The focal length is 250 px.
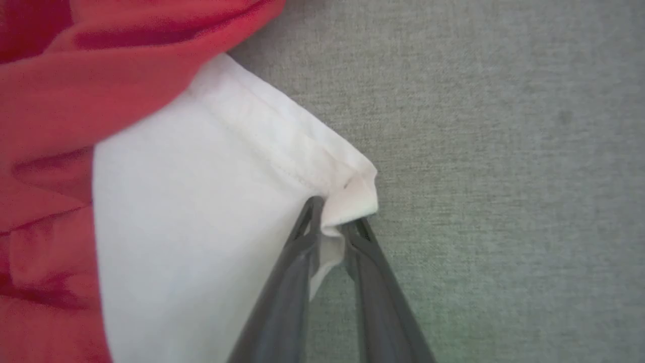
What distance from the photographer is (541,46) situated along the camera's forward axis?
0.091 m

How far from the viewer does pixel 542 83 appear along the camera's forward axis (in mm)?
91

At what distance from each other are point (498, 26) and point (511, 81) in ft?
0.076

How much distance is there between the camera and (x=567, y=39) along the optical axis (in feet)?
0.294

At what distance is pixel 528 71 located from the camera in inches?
3.62

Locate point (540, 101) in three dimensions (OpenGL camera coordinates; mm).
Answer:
(82, 30, -90)

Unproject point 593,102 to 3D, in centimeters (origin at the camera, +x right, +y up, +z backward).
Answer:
(10.1, 2.9, -8.7)

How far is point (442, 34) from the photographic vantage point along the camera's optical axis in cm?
9.9

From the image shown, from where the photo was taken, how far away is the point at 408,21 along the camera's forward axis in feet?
0.332

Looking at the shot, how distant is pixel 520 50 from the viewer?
0.093 meters

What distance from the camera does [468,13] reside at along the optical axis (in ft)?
0.319

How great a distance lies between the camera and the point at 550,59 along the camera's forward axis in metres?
0.091

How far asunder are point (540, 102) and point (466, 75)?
0.029 metres

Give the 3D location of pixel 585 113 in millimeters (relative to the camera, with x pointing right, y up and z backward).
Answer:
(98, 25, -87)

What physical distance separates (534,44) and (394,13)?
56 mm
